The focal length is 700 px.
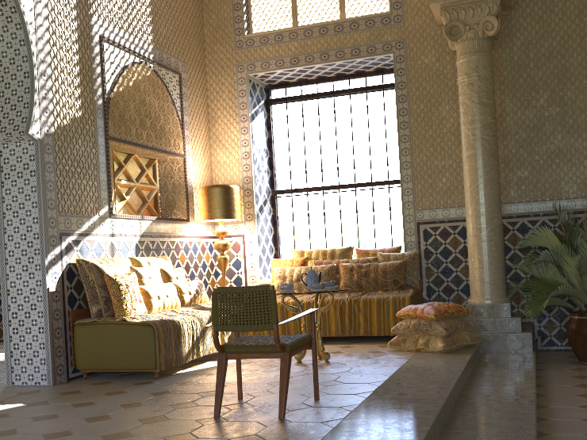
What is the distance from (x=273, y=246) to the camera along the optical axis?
14.2m

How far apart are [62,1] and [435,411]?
23.9ft

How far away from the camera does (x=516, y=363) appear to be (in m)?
9.50

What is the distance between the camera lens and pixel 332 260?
12.5m

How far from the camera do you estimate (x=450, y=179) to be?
12.2 metres

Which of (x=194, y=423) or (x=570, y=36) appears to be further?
(x=570, y=36)

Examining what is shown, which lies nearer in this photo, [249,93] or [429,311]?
[429,311]

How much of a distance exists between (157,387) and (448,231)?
609cm

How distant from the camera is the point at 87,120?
32.9 ft

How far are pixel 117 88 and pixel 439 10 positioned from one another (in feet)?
17.1

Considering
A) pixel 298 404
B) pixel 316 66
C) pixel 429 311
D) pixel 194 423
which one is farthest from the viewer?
pixel 316 66

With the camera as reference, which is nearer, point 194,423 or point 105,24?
point 194,423

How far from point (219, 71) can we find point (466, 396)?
8.47 meters

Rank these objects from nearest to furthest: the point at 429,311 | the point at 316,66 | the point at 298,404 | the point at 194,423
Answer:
the point at 194,423 < the point at 298,404 < the point at 429,311 < the point at 316,66

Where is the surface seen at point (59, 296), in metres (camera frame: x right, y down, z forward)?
(-3.02, 0.99, 9.09)

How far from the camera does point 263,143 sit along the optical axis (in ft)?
46.2

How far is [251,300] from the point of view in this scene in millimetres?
6415

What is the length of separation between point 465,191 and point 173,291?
16.1ft

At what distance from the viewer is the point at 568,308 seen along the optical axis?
1149 cm

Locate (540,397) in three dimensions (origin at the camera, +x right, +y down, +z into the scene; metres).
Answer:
(2.90, 2.09, 8.10)

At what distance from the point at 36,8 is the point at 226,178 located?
5.21m

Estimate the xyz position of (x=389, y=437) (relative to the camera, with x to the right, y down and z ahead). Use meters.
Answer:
(0.75, 1.70, 5.40)

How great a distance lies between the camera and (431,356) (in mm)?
9404
